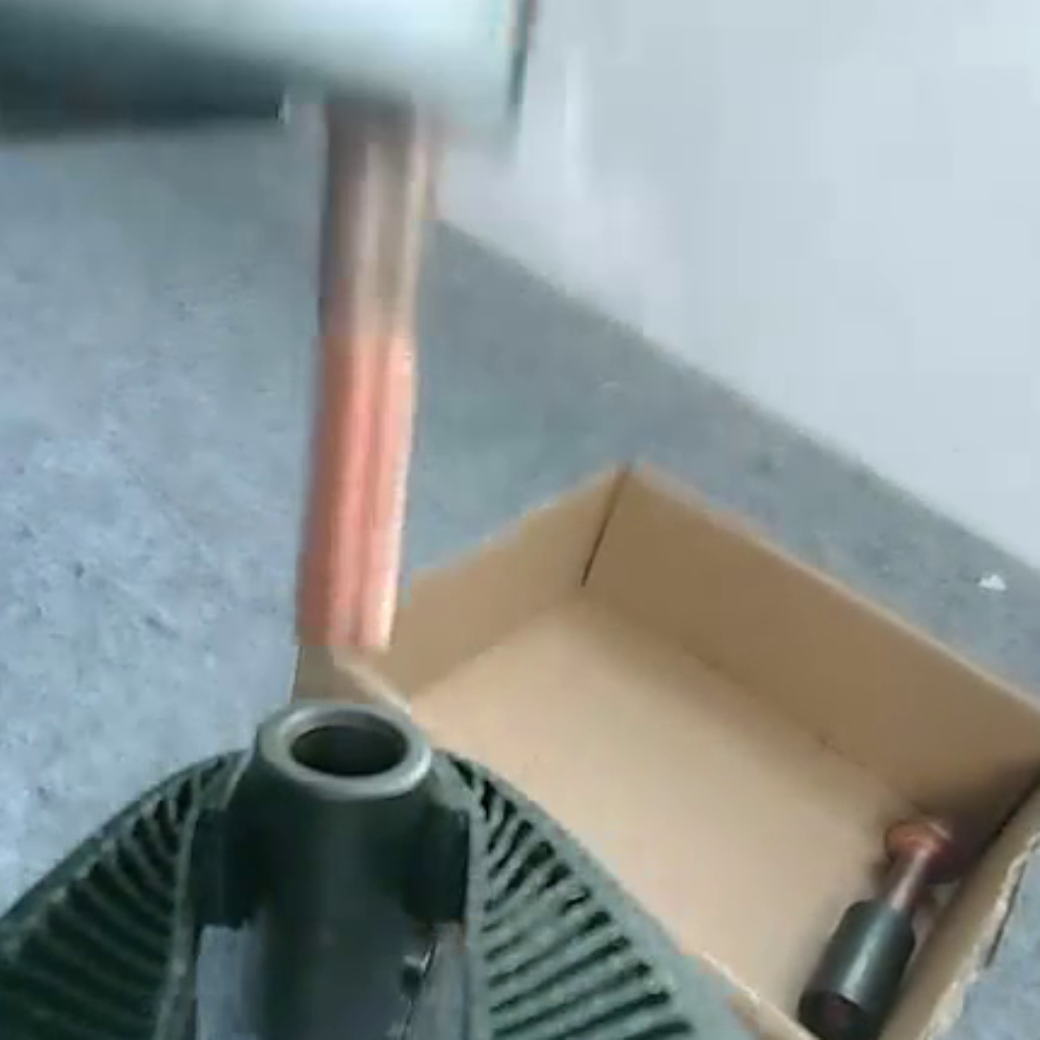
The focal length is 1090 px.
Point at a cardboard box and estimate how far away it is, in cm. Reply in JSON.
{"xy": [724, 719], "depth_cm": 34.5}
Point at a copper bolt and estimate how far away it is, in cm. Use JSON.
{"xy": [380, 151], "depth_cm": 10.1}
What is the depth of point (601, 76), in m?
0.543
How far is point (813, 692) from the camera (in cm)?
33.9
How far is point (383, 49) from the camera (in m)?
0.090
